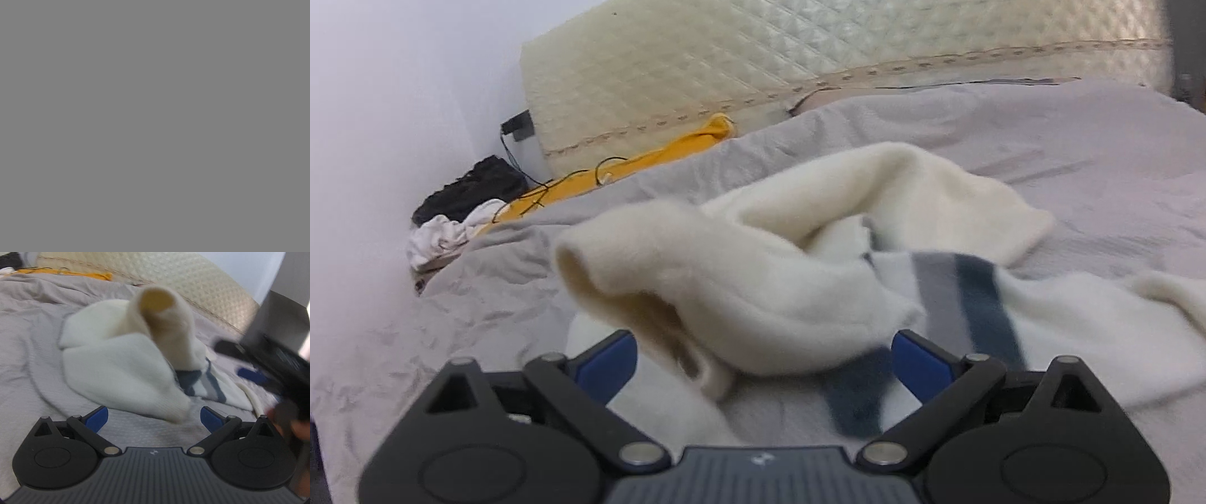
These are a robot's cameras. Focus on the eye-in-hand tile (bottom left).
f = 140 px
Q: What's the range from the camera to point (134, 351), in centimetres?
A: 18.5 centimetres
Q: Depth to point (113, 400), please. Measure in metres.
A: 0.176 metres
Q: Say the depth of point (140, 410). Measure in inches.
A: 7.3 inches
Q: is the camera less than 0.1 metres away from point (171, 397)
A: no
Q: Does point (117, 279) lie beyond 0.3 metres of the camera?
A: yes
